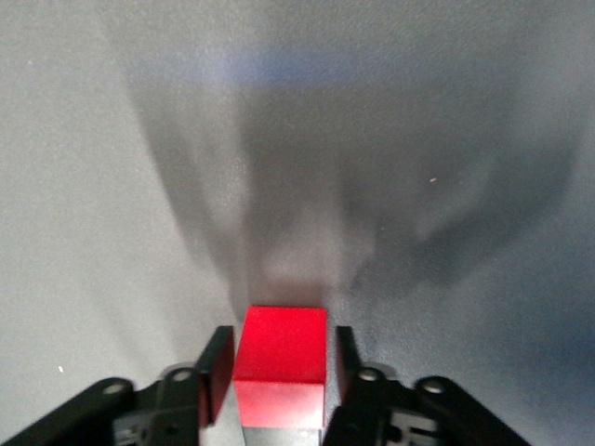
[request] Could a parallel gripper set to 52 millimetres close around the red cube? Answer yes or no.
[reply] Yes
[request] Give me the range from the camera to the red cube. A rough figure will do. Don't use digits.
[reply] One hundred thirty-four millimetres
